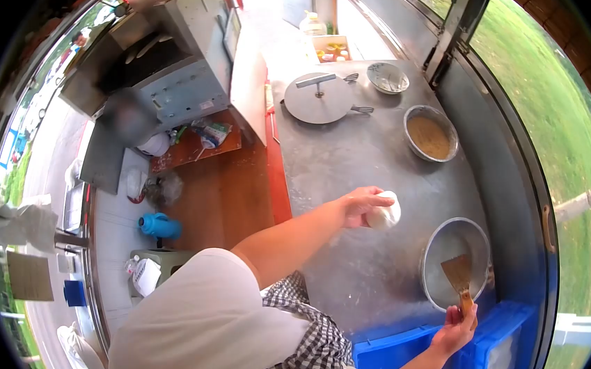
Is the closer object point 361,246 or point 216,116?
point 361,246

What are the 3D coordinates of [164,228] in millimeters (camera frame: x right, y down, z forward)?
(-961, 303, 1332)

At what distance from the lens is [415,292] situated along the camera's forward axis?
1.729ft

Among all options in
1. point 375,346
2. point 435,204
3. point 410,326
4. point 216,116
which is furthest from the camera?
point 216,116

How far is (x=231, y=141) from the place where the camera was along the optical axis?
1.423m

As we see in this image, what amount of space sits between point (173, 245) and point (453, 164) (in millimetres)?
1906

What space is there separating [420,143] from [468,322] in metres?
0.593

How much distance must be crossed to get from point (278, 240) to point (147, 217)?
126.9 cm

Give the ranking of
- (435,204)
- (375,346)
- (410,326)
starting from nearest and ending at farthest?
(375,346), (410,326), (435,204)

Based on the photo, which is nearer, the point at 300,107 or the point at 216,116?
the point at 300,107

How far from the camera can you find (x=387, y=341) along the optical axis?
45.6 centimetres

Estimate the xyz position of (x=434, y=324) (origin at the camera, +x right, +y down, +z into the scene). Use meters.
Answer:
(0.453, 0.451, 0.477)

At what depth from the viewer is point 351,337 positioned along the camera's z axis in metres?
0.507

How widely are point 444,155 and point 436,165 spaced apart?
1.85 inches

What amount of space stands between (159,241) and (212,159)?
810 millimetres

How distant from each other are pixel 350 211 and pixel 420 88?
695mm

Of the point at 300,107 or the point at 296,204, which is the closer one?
the point at 296,204

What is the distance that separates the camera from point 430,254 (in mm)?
504

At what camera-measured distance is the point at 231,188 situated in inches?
60.69

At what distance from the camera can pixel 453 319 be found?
32.1 centimetres

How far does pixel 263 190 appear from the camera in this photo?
1.505m

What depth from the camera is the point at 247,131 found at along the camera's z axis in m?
1.457

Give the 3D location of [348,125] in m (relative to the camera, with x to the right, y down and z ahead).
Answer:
(0.184, -0.208, 0.712)
